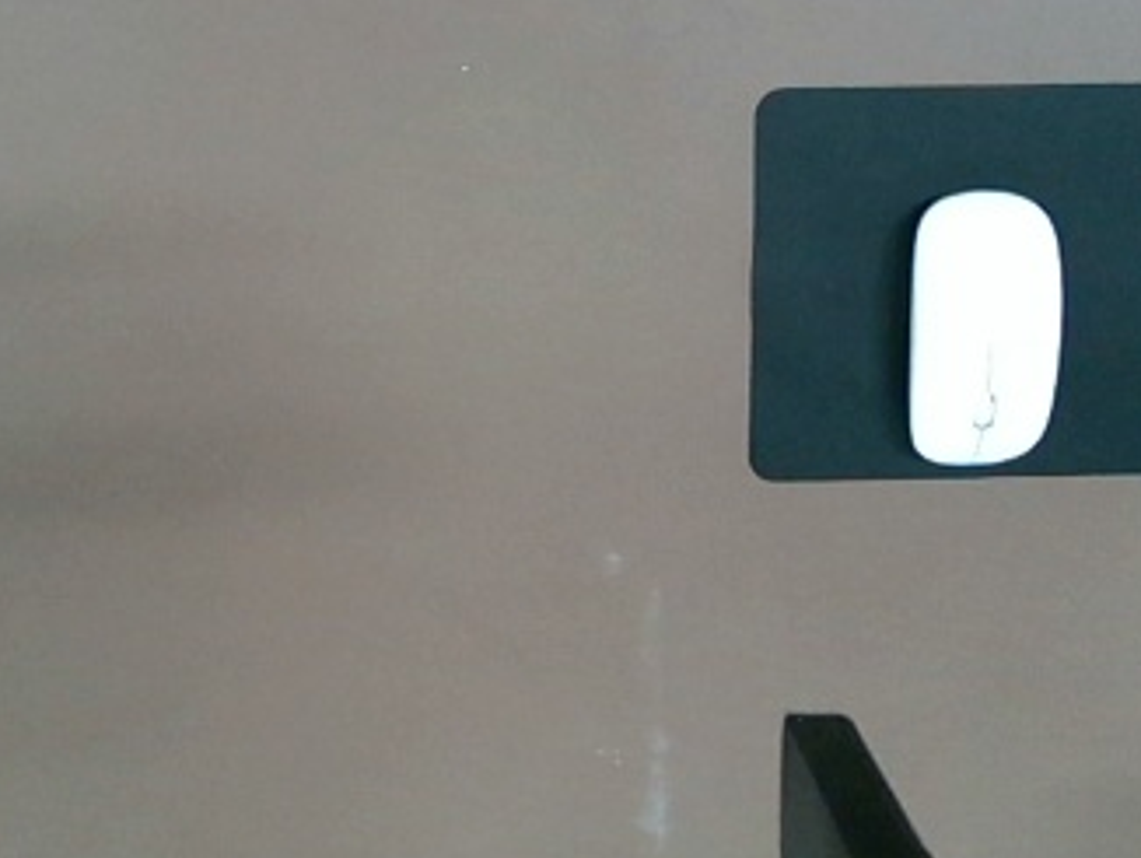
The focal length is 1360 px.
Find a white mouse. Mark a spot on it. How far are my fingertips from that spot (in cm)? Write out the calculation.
Where the fingertips would meet: pixel (387, 745), depth ≈ 16.4 cm
White mouse: pixel (988, 250), depth ≈ 53.5 cm
Forward = object depth − fingertip depth = 53.5 − 16.4 = 37.1 cm
Right of the fingertips ≈ 21.4 cm
Down from the fingertips ≈ -5.5 cm
Straight-line distance = √(forward² + right² + down²) = √(37.1² + 21.4² + (-5.5)²) = 43.2 cm
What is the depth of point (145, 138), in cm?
53.5
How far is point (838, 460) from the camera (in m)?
0.56
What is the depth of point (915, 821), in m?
0.59
